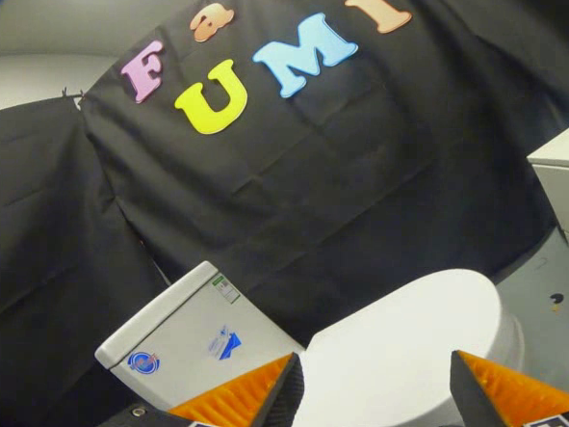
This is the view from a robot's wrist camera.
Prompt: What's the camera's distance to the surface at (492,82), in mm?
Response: 847

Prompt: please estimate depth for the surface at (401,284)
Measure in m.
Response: 1.074

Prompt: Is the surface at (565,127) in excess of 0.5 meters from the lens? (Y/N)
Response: Y

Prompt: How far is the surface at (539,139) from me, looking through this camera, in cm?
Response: 81.2

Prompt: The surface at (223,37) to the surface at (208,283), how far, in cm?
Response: 119.3

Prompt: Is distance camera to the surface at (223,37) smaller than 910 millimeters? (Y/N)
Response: N

